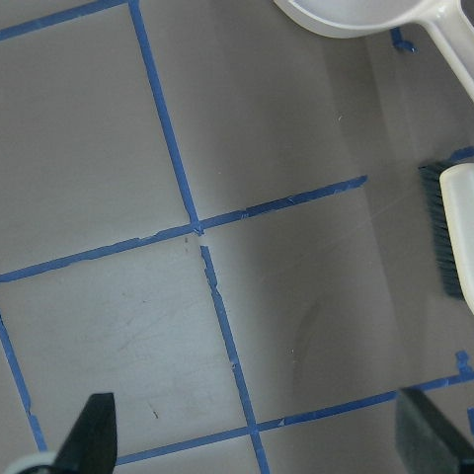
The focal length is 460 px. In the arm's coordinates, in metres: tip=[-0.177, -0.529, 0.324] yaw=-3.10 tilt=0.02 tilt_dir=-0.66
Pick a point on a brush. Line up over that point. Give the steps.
Brush: at (454, 187)
Spot straight below the gripper: (236, 262)
Error right in the picture ~ 0.200 m
Error up in the picture ~ 0.074 m
Picture right, in the arm's axes = (cos(yaw), sin(yaw)) = (cos(-3.10), sin(-3.10)) = (-0.999, -0.042)
Picture up, in the arm's axes = (-sin(yaw), cos(yaw)) = (0.042, -0.999)
Move = error right * picture right + error up * picture up = 0.200 * (-0.999, -0.042) + 0.074 * (0.042, -0.999) = (-0.197, -0.082) m
Target = tip + move = (-0.177, -0.529) + (-0.197, -0.082) = (-0.374, -0.611) m
Length of the move = sqrt((-0.197)**2 + (-0.082)**2) = 0.213 m
Lined up before moving (within 0.02 m)? 0.213 >= 0.02, so no
